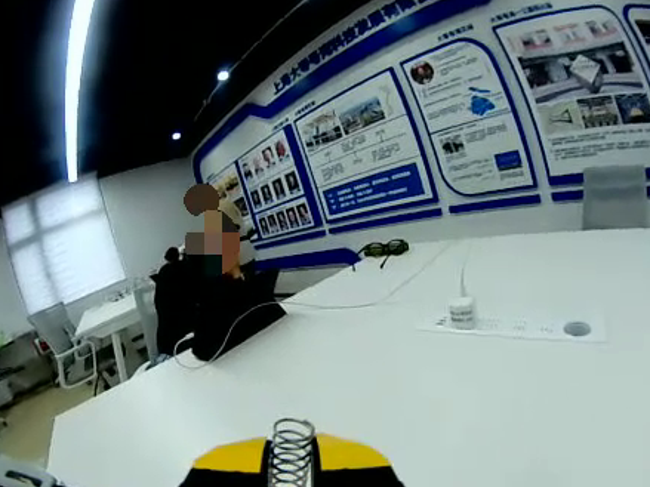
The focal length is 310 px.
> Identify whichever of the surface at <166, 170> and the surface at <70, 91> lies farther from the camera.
surface at <166, 170>
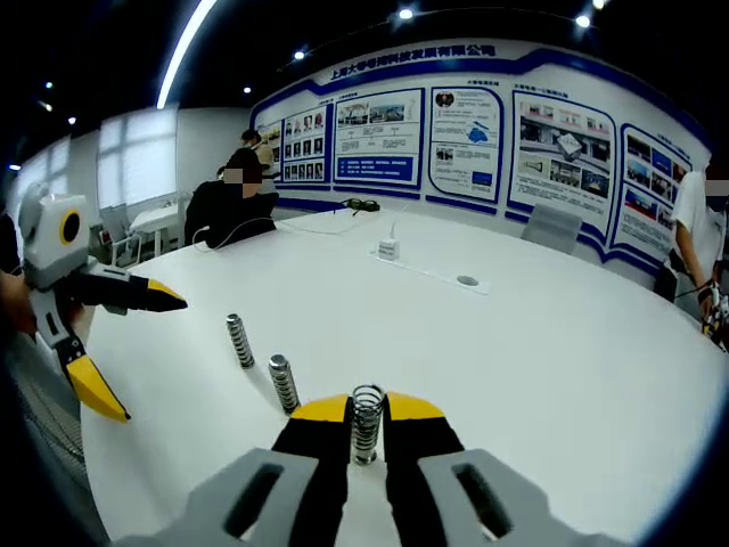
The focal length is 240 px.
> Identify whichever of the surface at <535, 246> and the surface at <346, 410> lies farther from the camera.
surface at <535, 246>
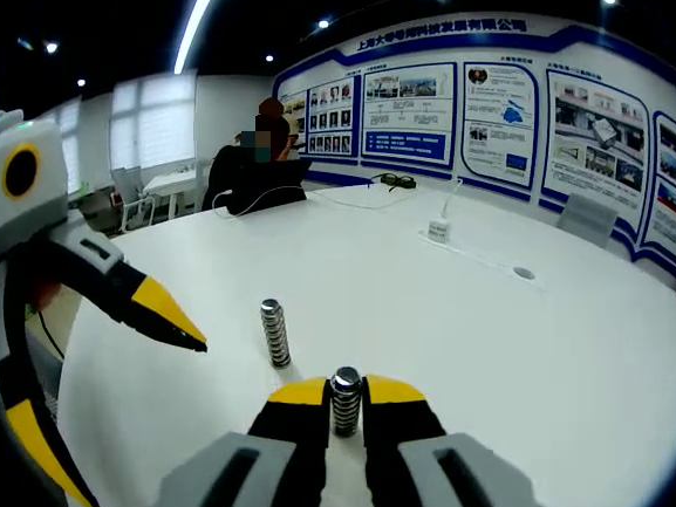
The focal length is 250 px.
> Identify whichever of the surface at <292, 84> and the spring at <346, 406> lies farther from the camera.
surface at <292, 84>
